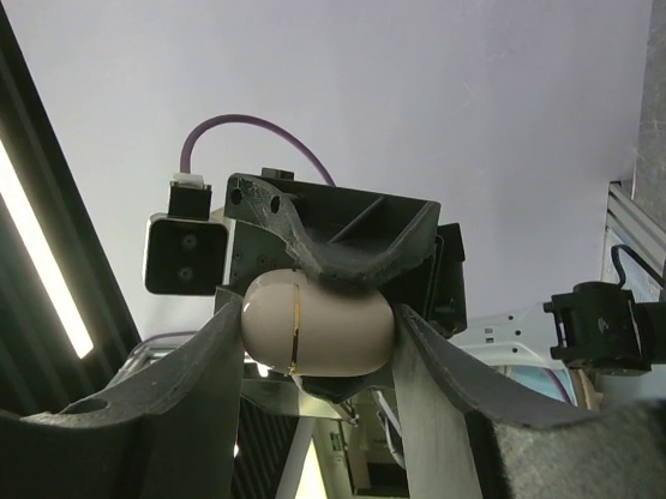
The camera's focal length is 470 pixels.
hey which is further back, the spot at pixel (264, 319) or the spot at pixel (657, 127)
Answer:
The spot at pixel (657, 127).
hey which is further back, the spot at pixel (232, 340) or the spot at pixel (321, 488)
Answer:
The spot at pixel (321, 488).
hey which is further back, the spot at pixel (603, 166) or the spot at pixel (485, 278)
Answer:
The spot at pixel (485, 278).
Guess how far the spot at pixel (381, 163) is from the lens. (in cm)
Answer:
75.9 cm.
